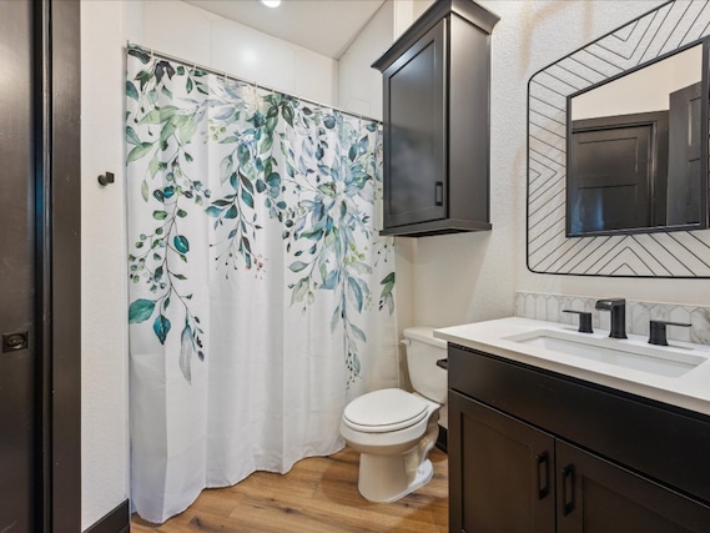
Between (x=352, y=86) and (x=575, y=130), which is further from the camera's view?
(x=352, y=86)

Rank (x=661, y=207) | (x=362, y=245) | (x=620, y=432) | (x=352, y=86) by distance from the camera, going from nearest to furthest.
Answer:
(x=620, y=432)
(x=661, y=207)
(x=362, y=245)
(x=352, y=86)

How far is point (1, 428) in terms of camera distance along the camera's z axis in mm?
986

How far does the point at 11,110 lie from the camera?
3.31 feet

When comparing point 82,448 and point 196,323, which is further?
point 196,323

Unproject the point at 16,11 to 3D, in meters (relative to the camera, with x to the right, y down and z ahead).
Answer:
(-1.06, -0.80, 1.02)

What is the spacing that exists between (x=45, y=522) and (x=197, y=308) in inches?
32.4

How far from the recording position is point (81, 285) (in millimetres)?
1181

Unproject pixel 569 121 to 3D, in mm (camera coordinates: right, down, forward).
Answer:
(865, -582, 1309)

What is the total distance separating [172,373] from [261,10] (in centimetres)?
227

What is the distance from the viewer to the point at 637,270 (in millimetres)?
1135

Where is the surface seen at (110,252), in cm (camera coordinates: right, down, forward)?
(-96, -5, 128)

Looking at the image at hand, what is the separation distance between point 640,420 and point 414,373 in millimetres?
1207

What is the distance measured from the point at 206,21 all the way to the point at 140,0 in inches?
16.0

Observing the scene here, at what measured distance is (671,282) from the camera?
1058 mm

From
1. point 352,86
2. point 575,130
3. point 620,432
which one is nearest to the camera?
point 620,432

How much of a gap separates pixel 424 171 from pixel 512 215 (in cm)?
47

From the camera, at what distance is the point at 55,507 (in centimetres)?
109

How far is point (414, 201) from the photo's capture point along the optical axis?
168 cm

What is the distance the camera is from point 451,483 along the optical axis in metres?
1.17

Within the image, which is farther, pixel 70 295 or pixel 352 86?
pixel 352 86

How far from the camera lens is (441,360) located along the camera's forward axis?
1.63 metres

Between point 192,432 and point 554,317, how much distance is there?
5.47 ft
